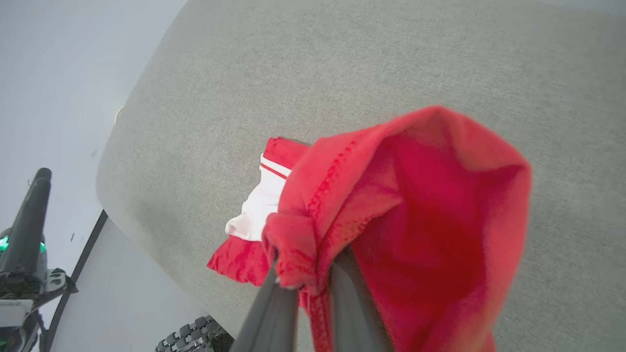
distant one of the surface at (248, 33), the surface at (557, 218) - the surface at (248, 33)
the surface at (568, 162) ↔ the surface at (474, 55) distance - 13 cm
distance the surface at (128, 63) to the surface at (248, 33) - 83 cm
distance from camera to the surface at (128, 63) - 90 cm
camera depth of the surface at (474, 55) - 24 cm
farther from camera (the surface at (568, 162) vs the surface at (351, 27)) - the surface at (351, 27)
